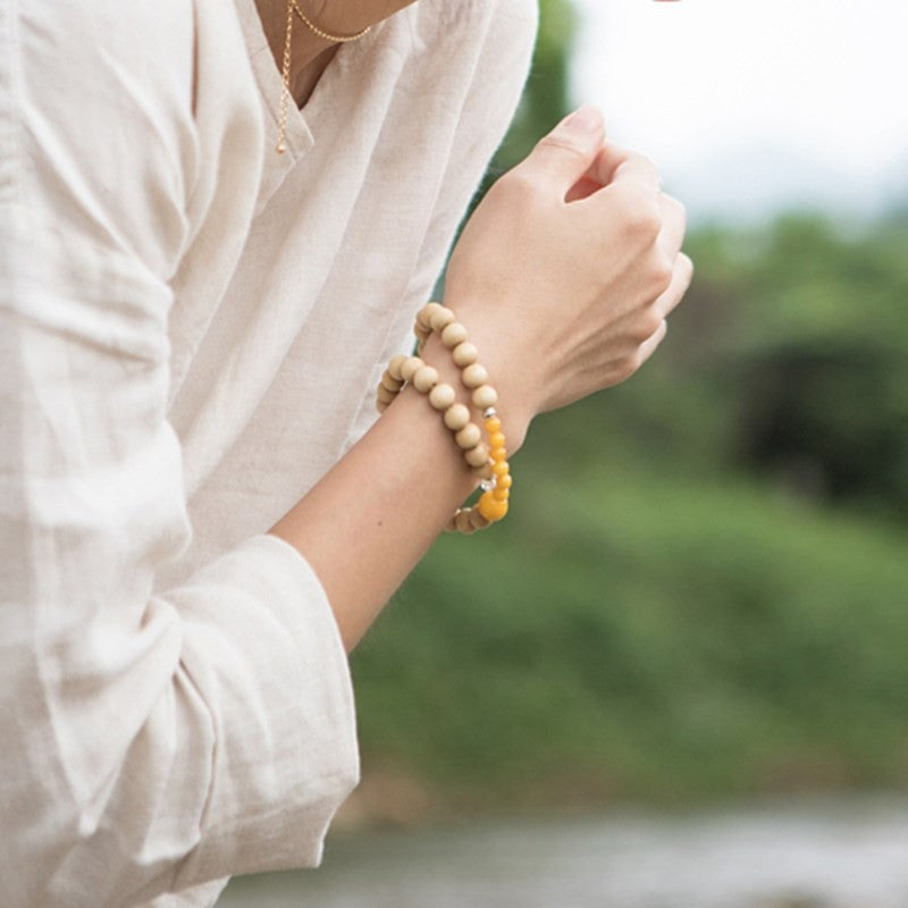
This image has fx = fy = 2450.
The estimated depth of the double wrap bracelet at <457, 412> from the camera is 34.8 in.
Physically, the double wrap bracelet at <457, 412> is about 3.2 in in length.
